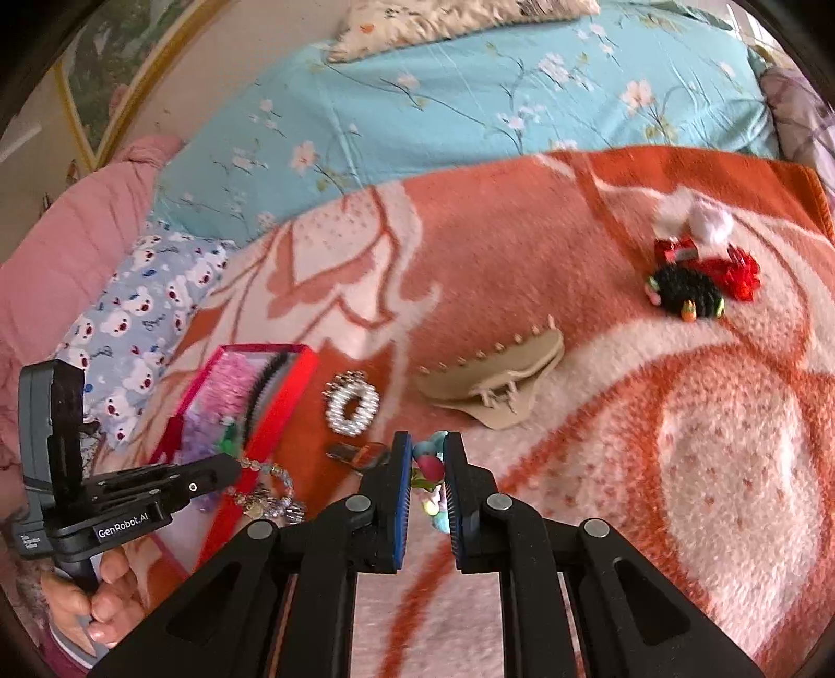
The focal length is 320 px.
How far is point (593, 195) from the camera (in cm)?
33.6
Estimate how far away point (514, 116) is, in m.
0.378
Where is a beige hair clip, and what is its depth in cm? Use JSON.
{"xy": [494, 387], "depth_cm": 20.4}
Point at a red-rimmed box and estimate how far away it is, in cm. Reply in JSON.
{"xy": [195, 535], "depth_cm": 23.9}
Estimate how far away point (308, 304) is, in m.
0.445
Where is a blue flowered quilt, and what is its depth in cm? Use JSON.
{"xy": [317, 130], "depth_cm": 43.0}
